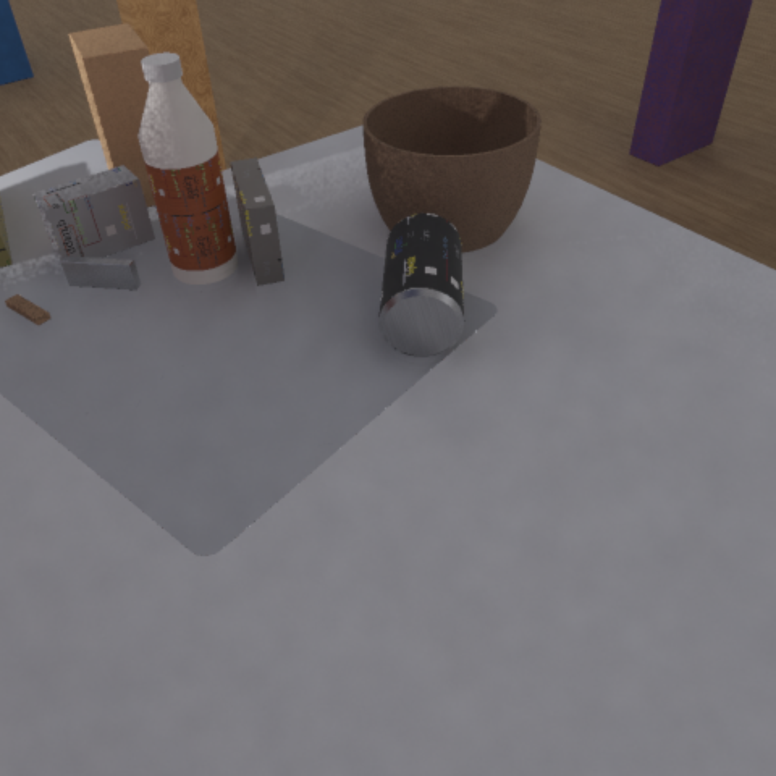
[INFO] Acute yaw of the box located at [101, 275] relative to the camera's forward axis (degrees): 80 degrees
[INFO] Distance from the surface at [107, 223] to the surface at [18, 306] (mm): 119 mm
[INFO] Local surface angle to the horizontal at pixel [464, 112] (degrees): 88 degrees
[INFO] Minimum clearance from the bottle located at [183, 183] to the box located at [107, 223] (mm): 50 mm
